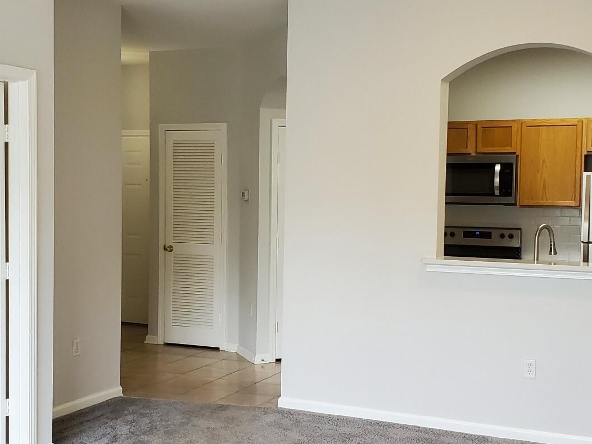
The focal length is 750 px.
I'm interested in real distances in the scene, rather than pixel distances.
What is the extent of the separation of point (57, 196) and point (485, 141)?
3587 millimetres

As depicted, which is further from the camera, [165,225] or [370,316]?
[165,225]

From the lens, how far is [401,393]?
14.7 ft

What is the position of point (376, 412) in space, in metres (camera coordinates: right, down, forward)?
(0.49, 1.15, 4.56)

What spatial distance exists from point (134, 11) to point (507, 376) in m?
3.36

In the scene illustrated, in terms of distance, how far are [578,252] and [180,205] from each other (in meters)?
3.41

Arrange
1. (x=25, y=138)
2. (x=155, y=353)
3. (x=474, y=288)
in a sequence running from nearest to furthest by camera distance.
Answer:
(x=25, y=138), (x=474, y=288), (x=155, y=353)

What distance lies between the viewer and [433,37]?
14.3 ft

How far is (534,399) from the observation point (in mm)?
4203

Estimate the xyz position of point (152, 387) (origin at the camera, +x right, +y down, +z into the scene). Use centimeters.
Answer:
(-102, 118, 532)

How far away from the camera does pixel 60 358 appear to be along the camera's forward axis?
4.57 m

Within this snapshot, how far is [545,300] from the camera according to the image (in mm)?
4167

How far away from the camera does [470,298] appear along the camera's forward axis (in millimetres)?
4323

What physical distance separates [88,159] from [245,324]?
226cm

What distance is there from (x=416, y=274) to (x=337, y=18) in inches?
63.6

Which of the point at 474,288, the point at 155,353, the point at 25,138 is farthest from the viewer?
the point at 155,353

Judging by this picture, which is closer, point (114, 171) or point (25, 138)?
point (25, 138)

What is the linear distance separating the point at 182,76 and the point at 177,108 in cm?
28

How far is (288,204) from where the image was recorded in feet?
15.6

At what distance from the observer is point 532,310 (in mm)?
4198

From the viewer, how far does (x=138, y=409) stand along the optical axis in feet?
15.5

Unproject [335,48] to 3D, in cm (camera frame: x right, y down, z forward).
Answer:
(24, -106, 460)

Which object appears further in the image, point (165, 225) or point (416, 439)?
point (165, 225)
